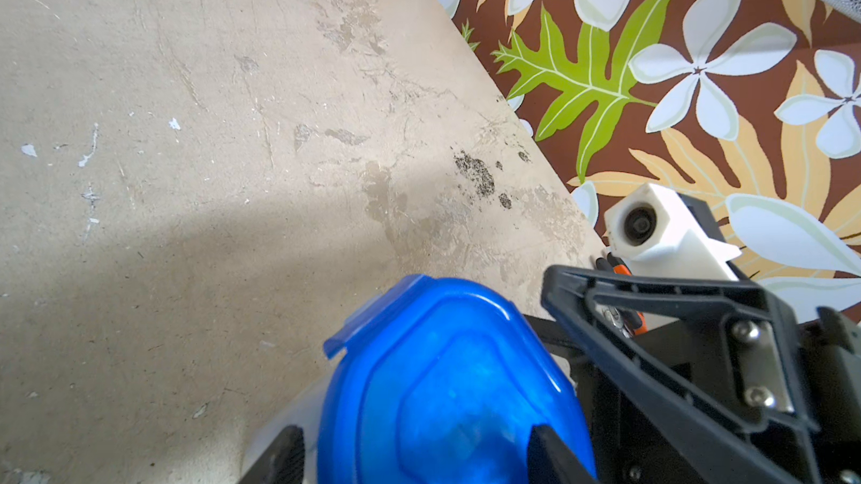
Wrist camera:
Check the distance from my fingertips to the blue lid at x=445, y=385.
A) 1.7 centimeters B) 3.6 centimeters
A)

